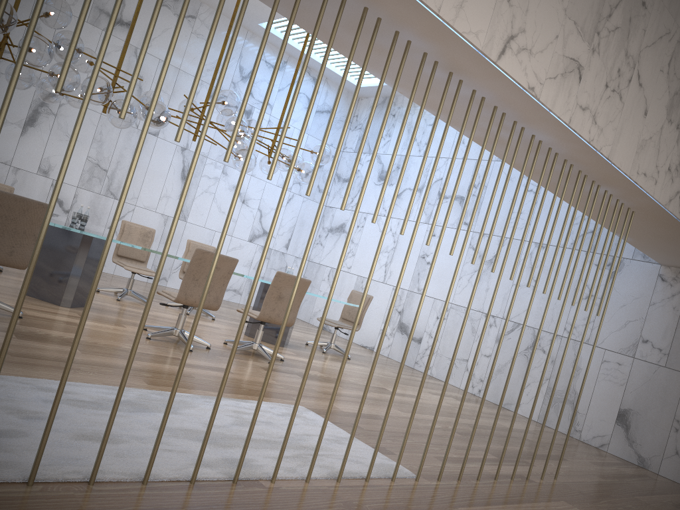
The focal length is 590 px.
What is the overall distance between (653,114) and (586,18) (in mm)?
1249

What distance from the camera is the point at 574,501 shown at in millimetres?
4577

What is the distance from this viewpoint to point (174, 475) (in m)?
2.75

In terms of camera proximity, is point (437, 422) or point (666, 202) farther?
point (437, 422)

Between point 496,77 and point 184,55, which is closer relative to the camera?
point 496,77

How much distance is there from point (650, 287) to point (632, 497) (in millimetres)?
3171

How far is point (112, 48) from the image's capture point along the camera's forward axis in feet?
31.2

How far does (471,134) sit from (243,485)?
2.39 m

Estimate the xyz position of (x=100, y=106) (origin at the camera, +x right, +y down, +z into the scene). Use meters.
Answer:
(-3.88, -2.41, 9.54)

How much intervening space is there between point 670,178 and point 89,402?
4.71 meters

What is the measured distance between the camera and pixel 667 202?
16.3 ft

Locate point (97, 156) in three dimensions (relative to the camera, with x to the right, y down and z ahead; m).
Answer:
(-3.97, -1.62, 9.65)

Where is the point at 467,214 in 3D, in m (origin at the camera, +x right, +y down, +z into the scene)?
(2.16, -0.69, 10.02)

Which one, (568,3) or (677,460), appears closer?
(568,3)

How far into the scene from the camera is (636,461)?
7.22 m

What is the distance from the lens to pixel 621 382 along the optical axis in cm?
757

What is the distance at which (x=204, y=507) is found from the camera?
257 centimetres

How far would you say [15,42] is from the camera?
340 inches

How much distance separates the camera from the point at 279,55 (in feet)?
8.75

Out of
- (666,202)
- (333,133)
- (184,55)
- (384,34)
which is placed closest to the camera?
(384,34)

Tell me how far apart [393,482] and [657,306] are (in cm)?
535

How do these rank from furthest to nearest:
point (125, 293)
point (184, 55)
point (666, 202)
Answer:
point (184, 55), point (125, 293), point (666, 202)

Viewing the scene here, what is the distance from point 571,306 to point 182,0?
8.04 metres
